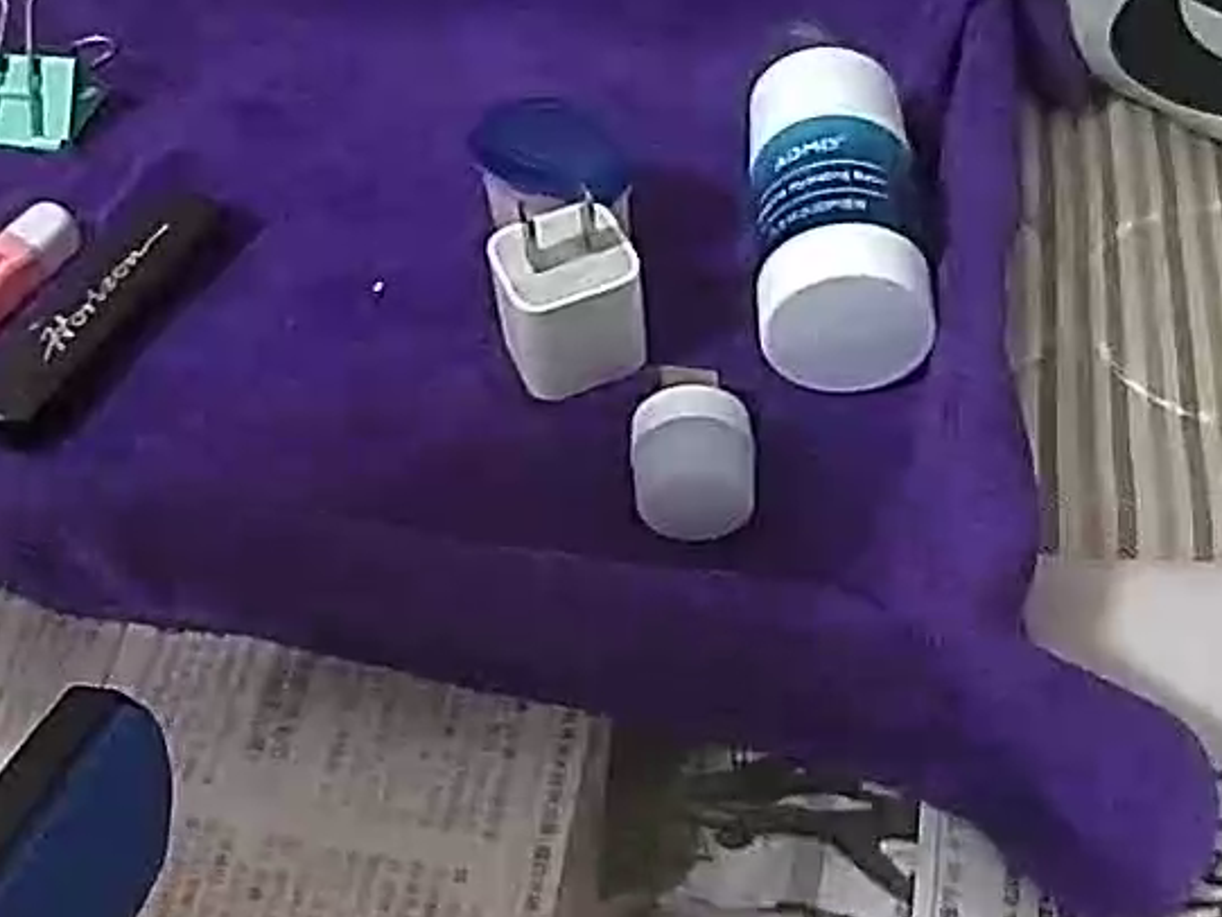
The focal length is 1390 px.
Is the small white cap @ (852, 290) small enough across to fit a 2 centimetres opening? (yes/no) No
If I'm looking through this camera, how far away is the purple towel @ (326, 464)? Approx. 28.0 centimetres
What distance is there between the purple towel @ (326, 464) and the small white cap @ (852, 290)? Approx. 11.4 centimetres
